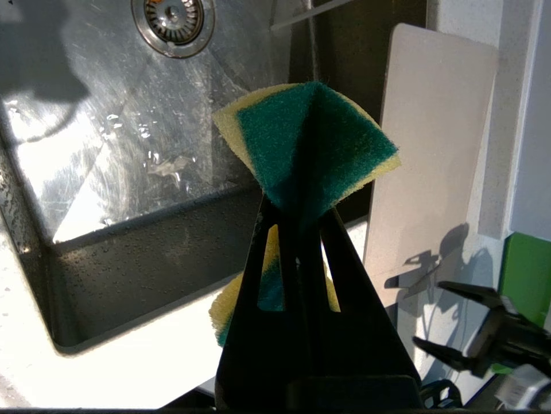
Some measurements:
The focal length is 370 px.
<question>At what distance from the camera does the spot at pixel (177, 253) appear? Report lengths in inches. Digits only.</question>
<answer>17.3</answer>
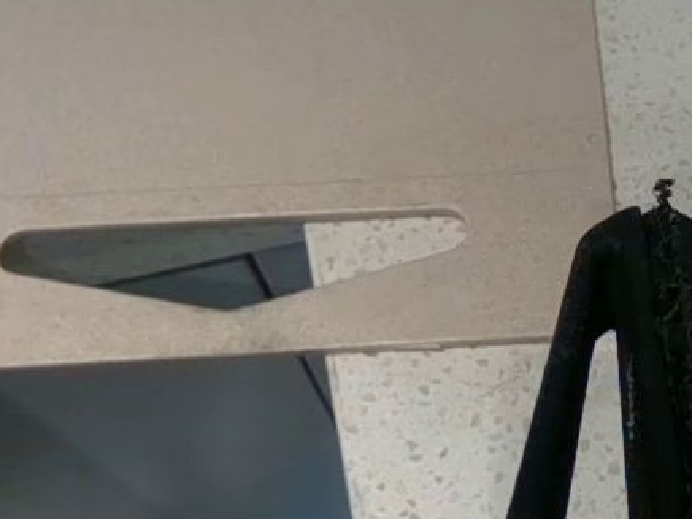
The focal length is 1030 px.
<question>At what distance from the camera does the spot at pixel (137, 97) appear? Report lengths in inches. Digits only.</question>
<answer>15.4</answer>
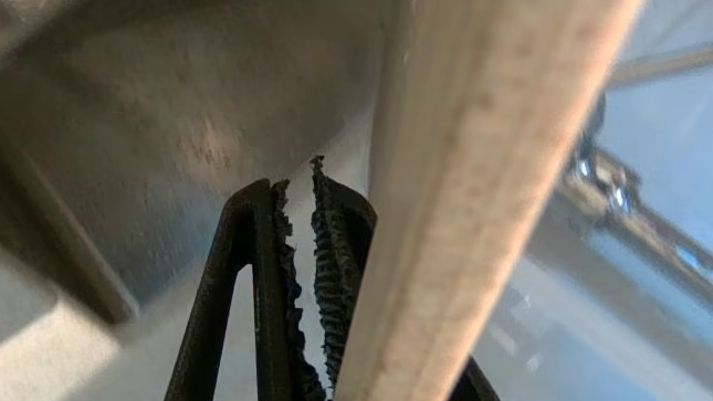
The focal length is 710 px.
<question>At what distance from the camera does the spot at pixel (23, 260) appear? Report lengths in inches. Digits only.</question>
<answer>10.5</answer>
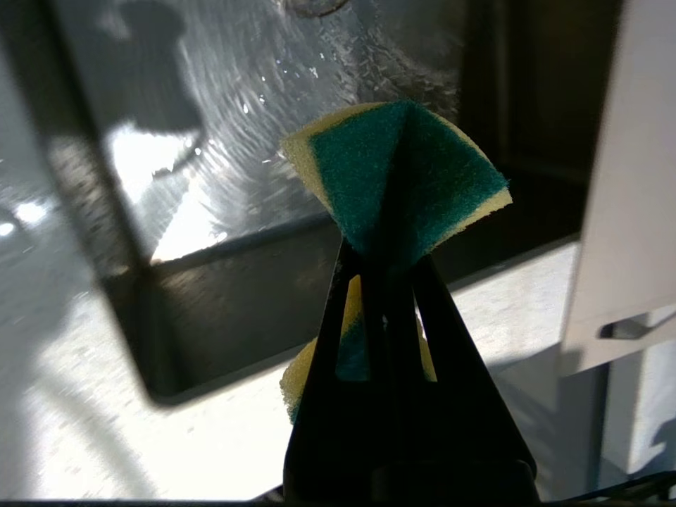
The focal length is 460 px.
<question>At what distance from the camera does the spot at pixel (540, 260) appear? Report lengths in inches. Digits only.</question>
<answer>15.1</answer>
